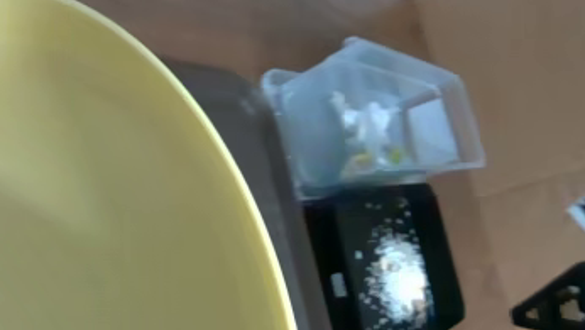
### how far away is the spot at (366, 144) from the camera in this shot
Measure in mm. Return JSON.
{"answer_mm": 635}

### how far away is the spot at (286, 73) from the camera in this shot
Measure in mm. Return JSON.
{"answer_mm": 593}

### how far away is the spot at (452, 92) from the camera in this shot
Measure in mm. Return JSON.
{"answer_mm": 767}

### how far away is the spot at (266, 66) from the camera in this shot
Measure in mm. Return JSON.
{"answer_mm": 587}

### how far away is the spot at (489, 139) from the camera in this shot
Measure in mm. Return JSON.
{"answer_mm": 982}

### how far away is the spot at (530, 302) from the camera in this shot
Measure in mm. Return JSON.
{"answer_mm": 462}

